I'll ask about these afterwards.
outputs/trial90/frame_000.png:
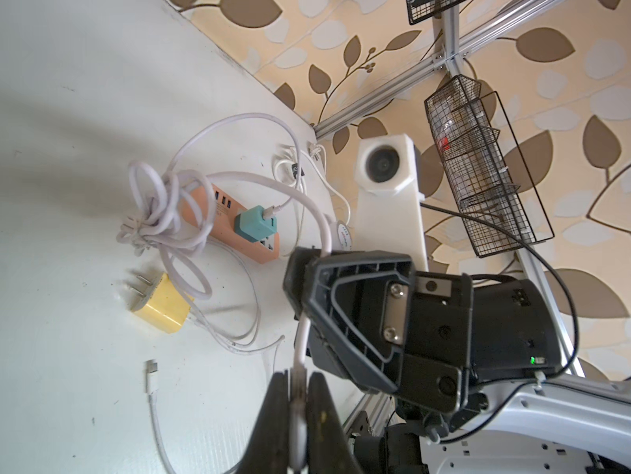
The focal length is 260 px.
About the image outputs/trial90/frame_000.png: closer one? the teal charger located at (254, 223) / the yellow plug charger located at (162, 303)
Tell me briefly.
I'd say the yellow plug charger.
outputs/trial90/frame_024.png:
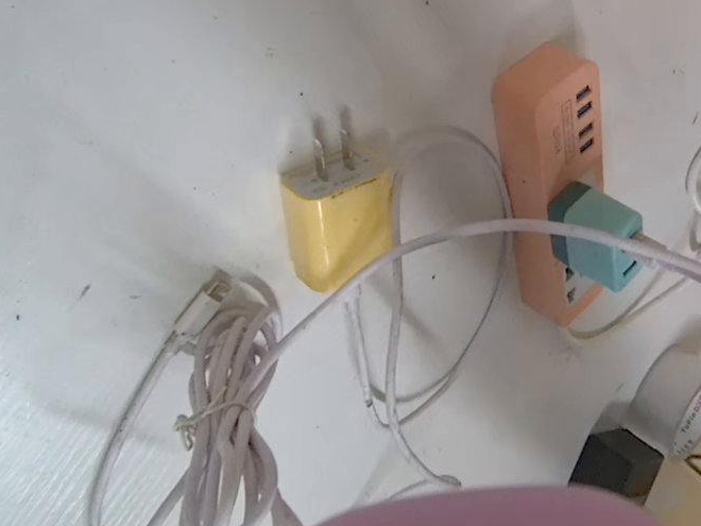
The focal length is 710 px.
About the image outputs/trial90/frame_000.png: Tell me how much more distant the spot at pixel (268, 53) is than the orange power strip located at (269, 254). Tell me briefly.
By about 17.2 cm.
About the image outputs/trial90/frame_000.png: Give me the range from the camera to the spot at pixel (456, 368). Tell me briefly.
I'd estimate 14.0 cm.
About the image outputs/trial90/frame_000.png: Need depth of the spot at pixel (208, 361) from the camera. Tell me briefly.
Looks like 29.6 cm.
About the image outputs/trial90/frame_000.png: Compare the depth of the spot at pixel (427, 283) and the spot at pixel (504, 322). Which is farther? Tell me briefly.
The spot at pixel (504, 322), by depth.
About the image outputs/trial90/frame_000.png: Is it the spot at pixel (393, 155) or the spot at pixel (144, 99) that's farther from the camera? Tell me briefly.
the spot at pixel (144, 99)
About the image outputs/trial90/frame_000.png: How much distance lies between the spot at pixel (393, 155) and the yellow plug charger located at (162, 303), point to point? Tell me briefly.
23.5 cm or so.
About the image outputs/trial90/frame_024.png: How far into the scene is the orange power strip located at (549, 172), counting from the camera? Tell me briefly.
35.0 cm, roughly.
